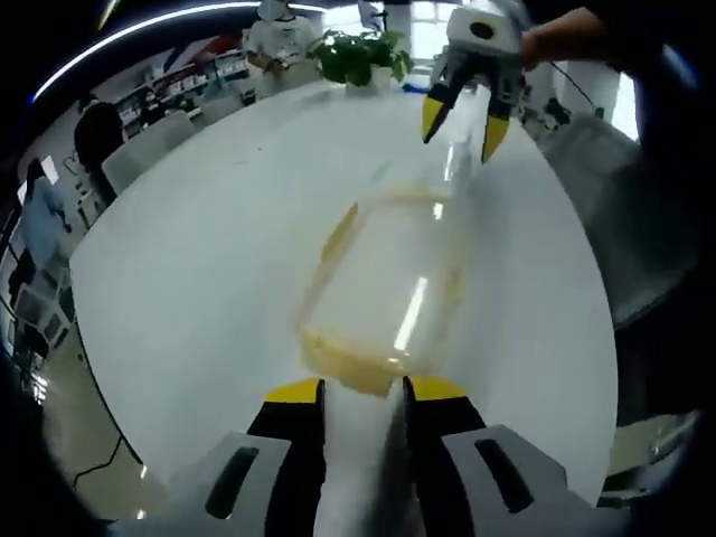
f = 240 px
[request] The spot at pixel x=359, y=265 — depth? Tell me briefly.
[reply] The camera is 0.203 m from the spot at pixel x=359, y=265.
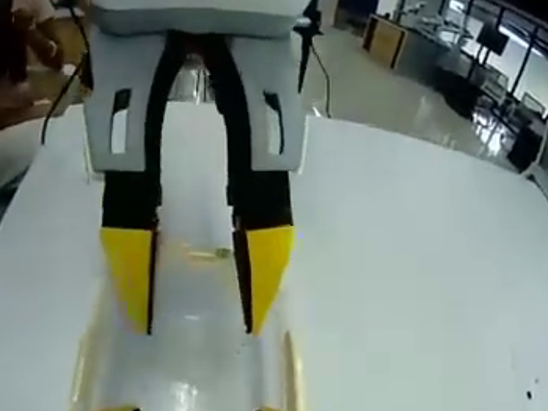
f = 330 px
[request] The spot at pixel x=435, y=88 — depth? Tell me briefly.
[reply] The camera is 4.353 m from the spot at pixel x=435, y=88.
